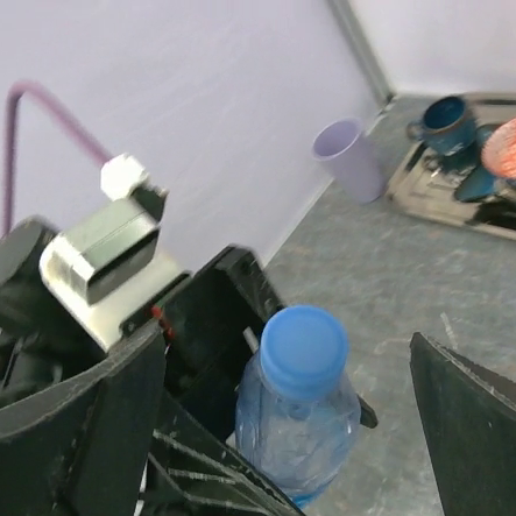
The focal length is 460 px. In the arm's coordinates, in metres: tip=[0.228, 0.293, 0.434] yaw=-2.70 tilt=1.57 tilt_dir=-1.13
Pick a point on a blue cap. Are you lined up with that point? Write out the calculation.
Blue cap: pixel (304, 346)
Where the gripper would land if lowered straight down: (311, 364)
Gap right in the picture ≈ -0.001 m
Gap up in the picture ≈ 0.006 m
Picture right, in the arm's axes = (cos(yaw), sin(yaw)) = (cos(-2.70), sin(-2.70)) = (-0.904, -0.427)
Picture up, in the arm's axes = (-sin(yaw), cos(yaw)) = (0.427, -0.904)
Move = gap right · picture right + gap up · picture up = -0.001 · (-0.904, -0.427) + 0.006 · (0.427, -0.904) = (0.003, -0.005) m
Target = tip + move = (0.228, 0.293) + (0.003, -0.005) = (0.231, 0.288) m
Distance to move = √(0.003² + (-0.005)²) = 0.006 m
Lined up (within 0.02 m)? 0.006 < 0.02, so yes
